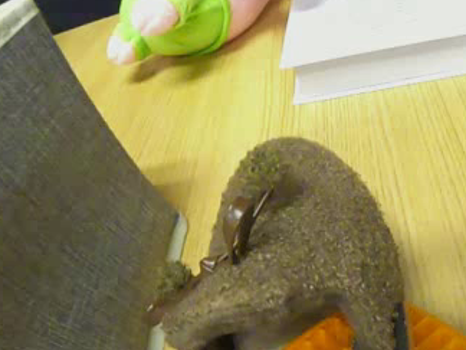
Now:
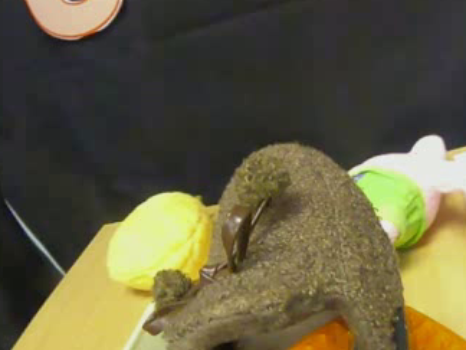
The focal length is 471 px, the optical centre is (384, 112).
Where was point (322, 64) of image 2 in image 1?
out of view
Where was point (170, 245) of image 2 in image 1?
out of view
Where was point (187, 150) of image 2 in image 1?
out of view
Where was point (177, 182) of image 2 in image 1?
hidden
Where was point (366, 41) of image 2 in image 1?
out of view
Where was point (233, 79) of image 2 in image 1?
out of view
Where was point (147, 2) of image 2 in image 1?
out of view
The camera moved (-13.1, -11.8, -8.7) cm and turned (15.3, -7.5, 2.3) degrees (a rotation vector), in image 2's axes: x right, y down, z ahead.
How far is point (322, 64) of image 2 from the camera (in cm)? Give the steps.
In image 1: out of view, so can't triangulate
Depth ≈ 76.6 cm
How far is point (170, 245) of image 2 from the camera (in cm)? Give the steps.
In image 1: out of view, so can't triangulate
Depth ≈ 55.6 cm
